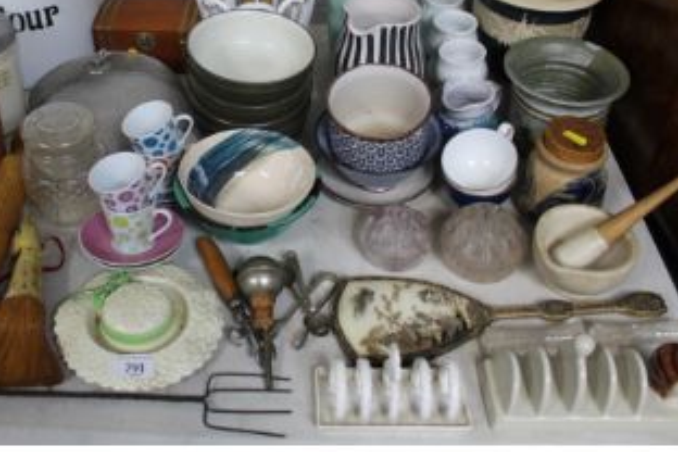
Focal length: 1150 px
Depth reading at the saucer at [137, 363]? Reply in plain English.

Somewhere near 4.9 ft.

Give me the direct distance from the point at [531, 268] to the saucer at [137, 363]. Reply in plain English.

Looks like 1.9 ft.

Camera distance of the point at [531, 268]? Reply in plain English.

Close to 5.4 ft.

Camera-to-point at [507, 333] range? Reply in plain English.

Its depth is about 5.1 ft.

